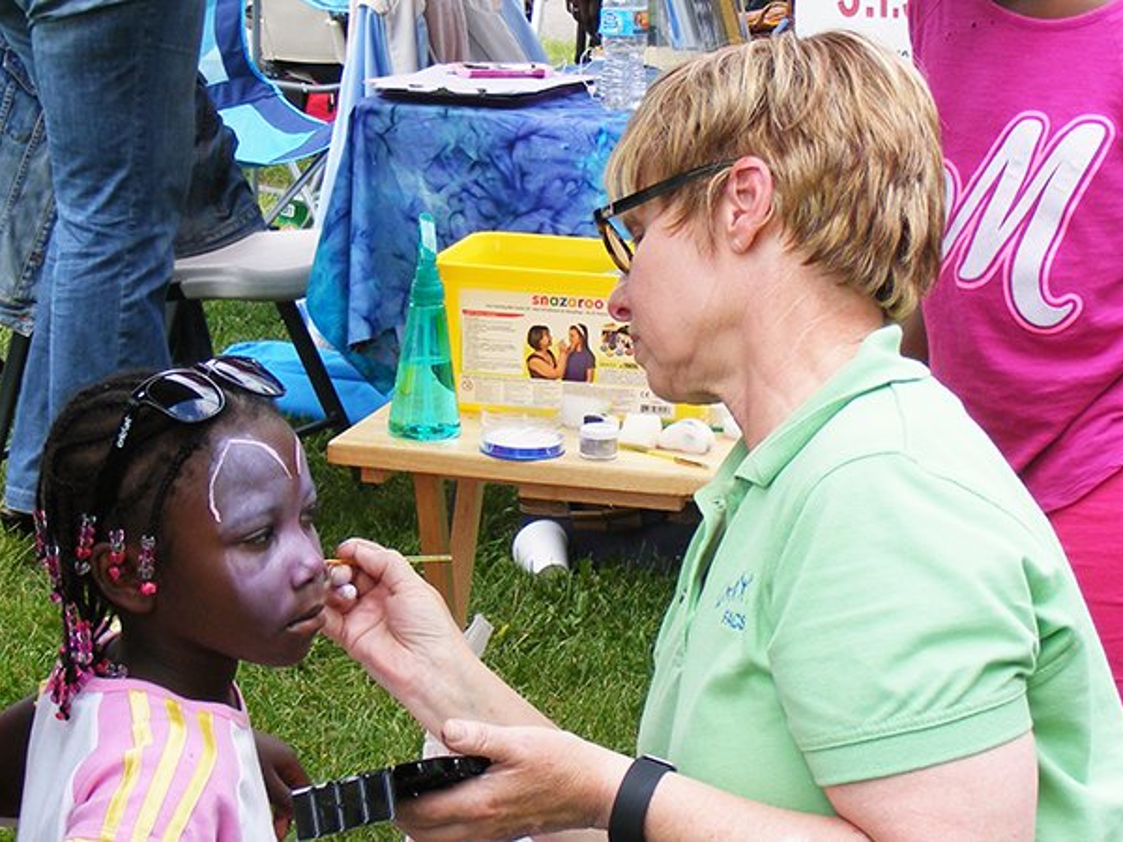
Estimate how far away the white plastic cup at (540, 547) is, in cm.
465.6
